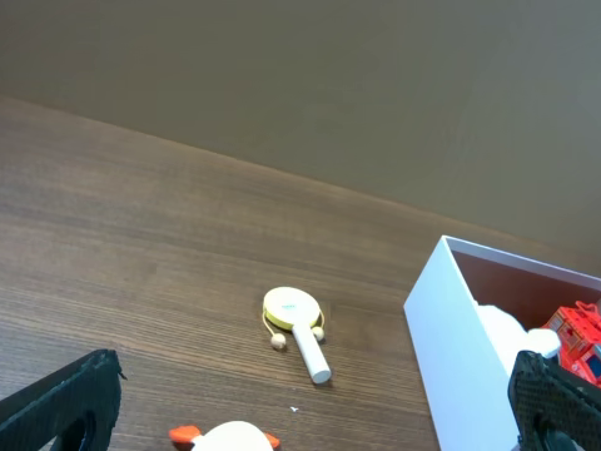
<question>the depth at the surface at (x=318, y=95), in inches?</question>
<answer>21.8 inches</answer>
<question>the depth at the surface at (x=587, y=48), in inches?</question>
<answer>20.0 inches</answer>
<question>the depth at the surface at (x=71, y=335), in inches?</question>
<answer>11.1 inches</answer>
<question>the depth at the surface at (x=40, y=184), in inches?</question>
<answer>16.5 inches</answer>
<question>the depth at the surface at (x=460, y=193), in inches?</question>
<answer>24.5 inches</answer>
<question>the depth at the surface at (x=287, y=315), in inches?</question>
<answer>13.4 inches</answer>
